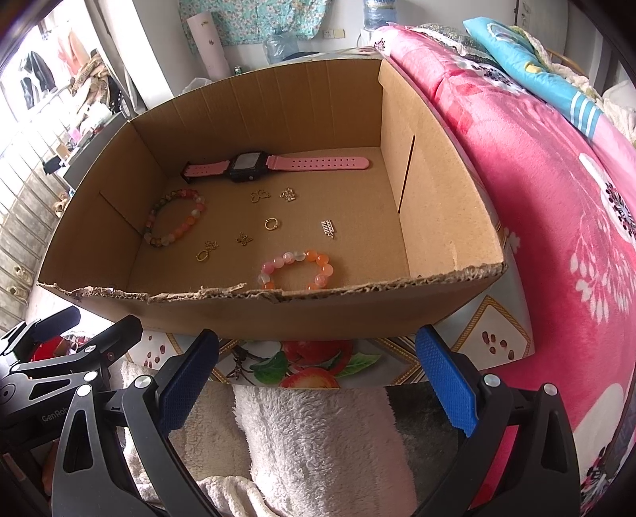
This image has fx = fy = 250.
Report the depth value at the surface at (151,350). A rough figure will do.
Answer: 18 cm
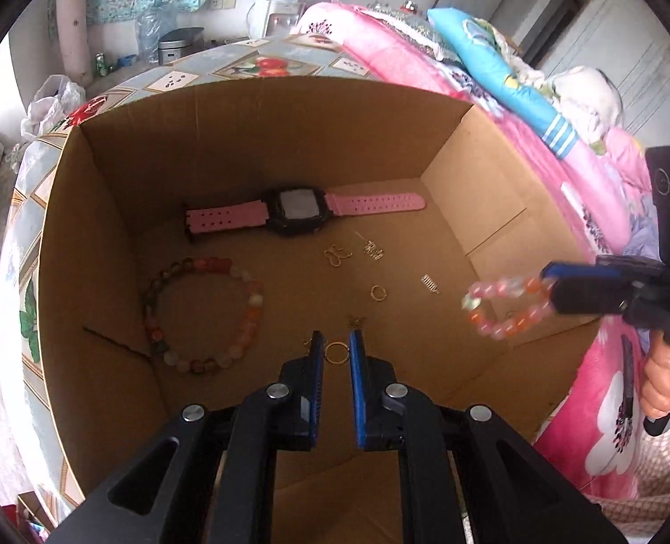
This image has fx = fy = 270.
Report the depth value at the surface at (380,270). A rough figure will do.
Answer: 22 cm
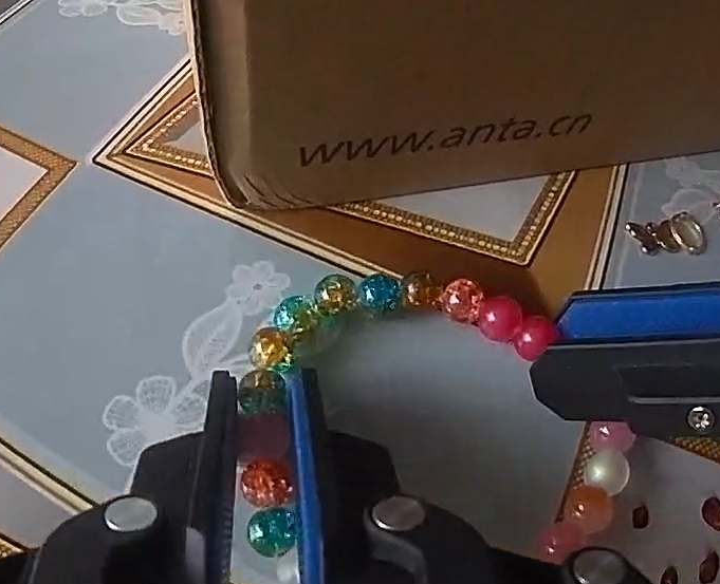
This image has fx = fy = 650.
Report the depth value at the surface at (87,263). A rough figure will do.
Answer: 14 cm
